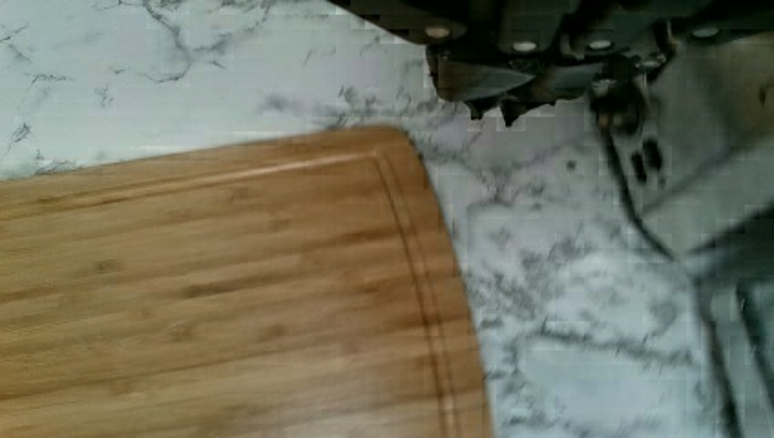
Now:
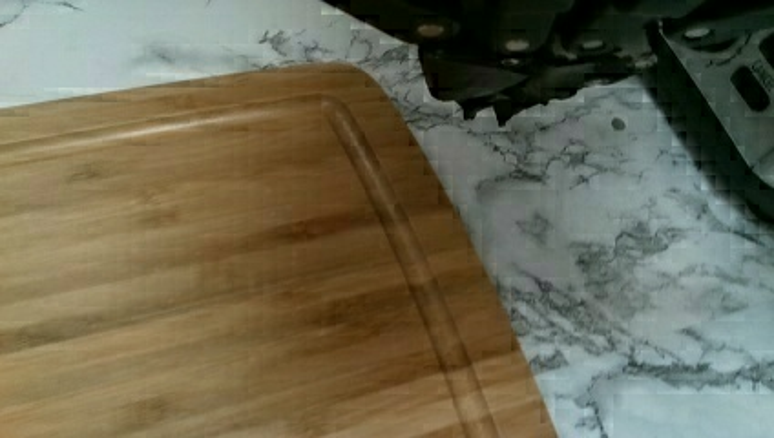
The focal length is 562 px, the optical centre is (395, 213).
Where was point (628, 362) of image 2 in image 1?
[541, 328]
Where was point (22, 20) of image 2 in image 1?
[188, 74]
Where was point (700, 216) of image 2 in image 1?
[612, 235]
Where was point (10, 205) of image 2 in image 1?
[199, 212]
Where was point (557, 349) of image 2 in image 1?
[498, 316]
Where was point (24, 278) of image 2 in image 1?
[209, 255]
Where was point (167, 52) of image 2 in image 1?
[279, 102]
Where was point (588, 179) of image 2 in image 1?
[541, 206]
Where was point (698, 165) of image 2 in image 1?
[620, 201]
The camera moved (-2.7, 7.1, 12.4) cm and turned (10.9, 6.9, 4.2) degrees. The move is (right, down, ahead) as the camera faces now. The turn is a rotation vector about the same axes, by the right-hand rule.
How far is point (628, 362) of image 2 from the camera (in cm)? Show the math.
Same point in image 1: (541, 328)
Lens distortion: small
With the camera's turn undone = (541, 328) rotated by (-10.9, -6.9, -4.2) degrees = (489, 432)
Shift in x = 489 - 628 = -139 px
Pixels from centre = 489 - 395 = 94 px
Depth = (focal length · move right - pixels from centre · move ahead) / shift = (562 · (-2.7) - 94 · 12.4) / (-139) = (-1517.4 - 1165.6) / (-139) = -2683 / (-139) = 19.3 cm
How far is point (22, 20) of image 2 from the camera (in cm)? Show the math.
Same point in image 1: (188, 74)
Lens distortion: small
With the camera's turn undone = (188, 74) rotated by (-10.9, -6.9, -4.2) degrees = (108, 198)
Shift in y = 198 - 20 = 178 px
Pixels from centre = 198 - 213 = -15 px
Depth = (focal length · move down - pixels from centre · move ahead) / shift = (562 · 7.1 - (-15) · 12.4) / 178 = (3990.2 - (-186)) / 178 = 4176.2 / 178 = 23.5 cm
